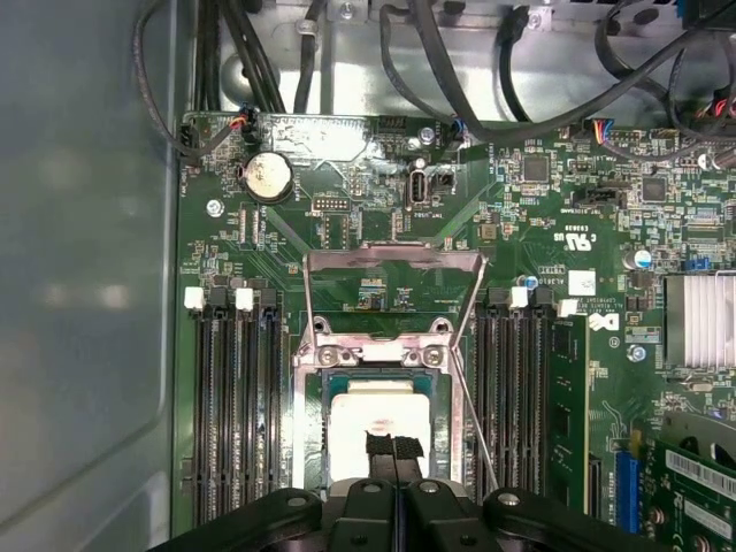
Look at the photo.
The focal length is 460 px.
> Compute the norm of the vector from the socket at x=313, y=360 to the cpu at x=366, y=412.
32 millimetres
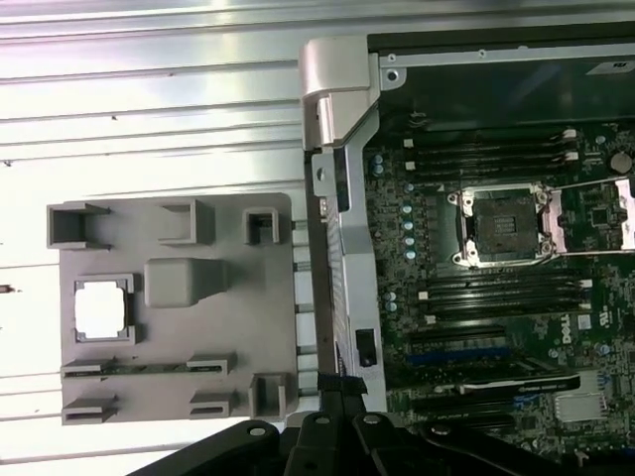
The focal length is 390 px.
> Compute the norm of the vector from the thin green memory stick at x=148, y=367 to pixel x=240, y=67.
297 millimetres
